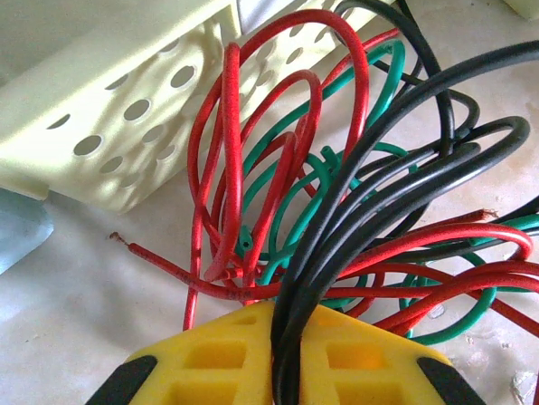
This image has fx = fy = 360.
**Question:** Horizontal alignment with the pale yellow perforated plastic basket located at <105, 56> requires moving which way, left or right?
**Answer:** left

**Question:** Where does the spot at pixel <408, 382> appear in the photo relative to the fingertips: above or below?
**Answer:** below

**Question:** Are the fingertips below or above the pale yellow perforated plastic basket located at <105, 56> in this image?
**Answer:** below

